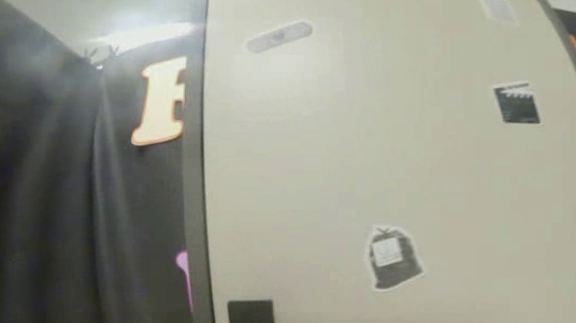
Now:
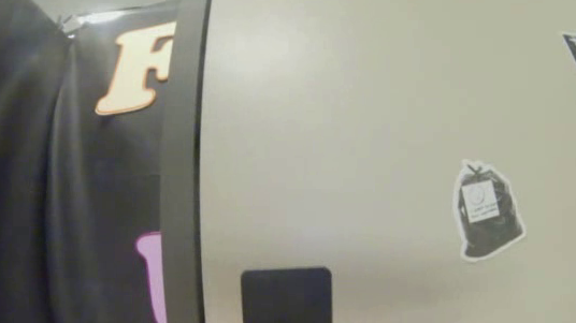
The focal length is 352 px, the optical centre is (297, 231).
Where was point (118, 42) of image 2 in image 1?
[145, 74]
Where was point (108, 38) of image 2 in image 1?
[134, 70]
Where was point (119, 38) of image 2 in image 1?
[145, 70]
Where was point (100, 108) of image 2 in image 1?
[135, 139]
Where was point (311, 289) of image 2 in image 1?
[261, 316]
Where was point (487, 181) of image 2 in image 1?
[393, 238]
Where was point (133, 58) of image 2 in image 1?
[160, 90]
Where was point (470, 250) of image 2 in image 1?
[378, 284]
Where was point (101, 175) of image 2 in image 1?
[142, 199]
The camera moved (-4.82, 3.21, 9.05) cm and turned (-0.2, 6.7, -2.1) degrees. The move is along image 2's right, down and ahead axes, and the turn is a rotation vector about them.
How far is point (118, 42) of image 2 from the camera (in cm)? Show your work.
In image 1: (145, 74)
Lens distortion: too large to triangulate
Depth ≈ 72.1 cm
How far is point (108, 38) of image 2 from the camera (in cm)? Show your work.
In image 1: (134, 70)
Lens distortion: too large to triangulate
Depth ≈ 73.9 cm
